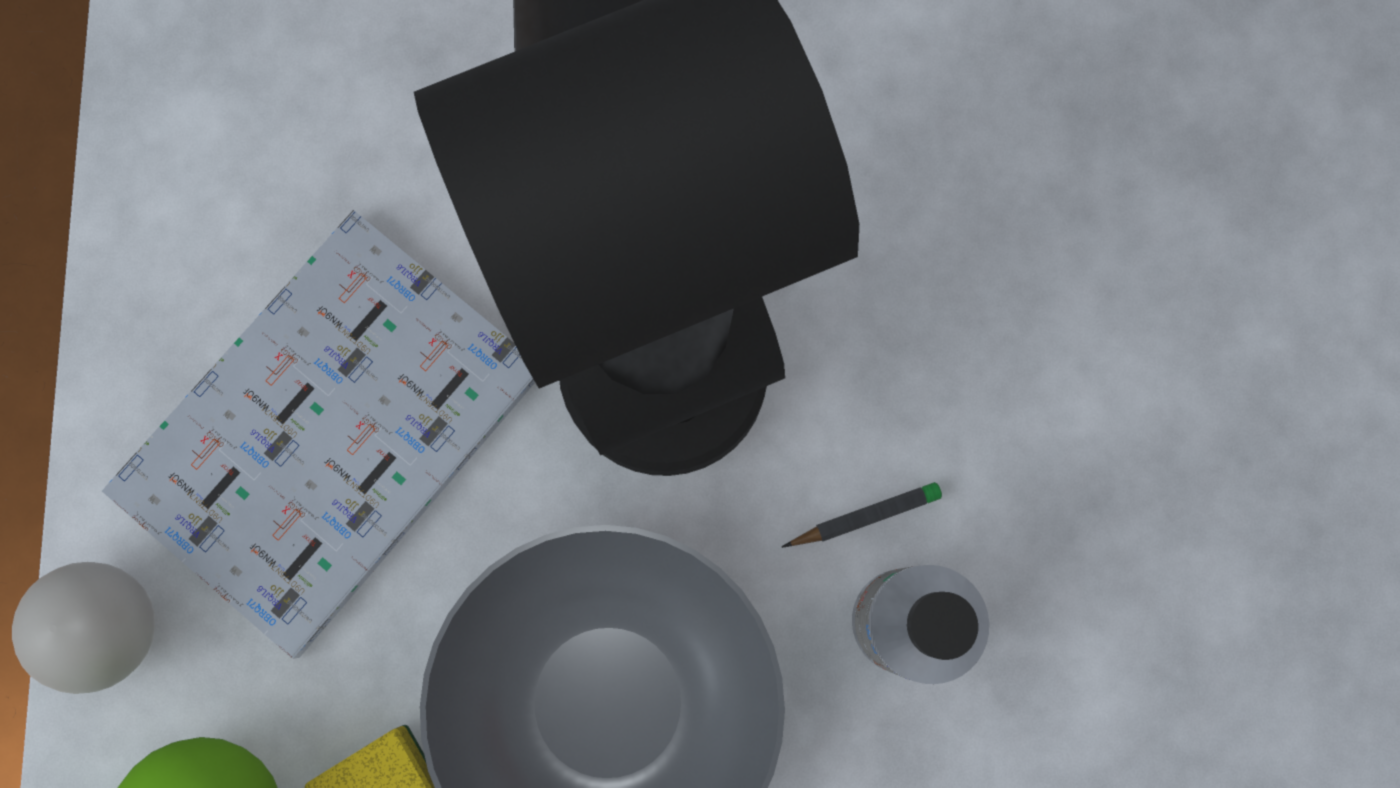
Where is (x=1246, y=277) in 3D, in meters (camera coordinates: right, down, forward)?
(0.305, -0.065, 0.739)

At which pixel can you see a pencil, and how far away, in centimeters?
[869,515], 71.1 centimeters

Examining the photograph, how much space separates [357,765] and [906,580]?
29.6 cm

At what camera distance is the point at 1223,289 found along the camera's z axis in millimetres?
738

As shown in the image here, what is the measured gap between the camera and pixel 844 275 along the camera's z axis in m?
0.740

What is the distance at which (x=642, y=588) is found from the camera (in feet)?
2.304

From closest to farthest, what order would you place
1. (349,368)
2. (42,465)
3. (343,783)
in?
(343,783), (349,368), (42,465)

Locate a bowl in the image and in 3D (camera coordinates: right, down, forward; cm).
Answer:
[602,671], at (-5.2, 14.8, 70.4)

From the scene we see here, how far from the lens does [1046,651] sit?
2.323ft

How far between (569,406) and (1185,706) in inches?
14.31

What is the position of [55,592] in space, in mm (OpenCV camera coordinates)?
(-318, 98, 654)

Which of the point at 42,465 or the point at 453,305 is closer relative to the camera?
the point at 453,305

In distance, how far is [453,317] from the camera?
0.725 m

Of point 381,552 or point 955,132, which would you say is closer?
point 381,552

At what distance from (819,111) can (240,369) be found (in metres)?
0.492

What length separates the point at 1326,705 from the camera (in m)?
0.703

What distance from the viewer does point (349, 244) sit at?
0.731 metres

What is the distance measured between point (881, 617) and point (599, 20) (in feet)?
1.182

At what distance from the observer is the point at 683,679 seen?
27.66 inches
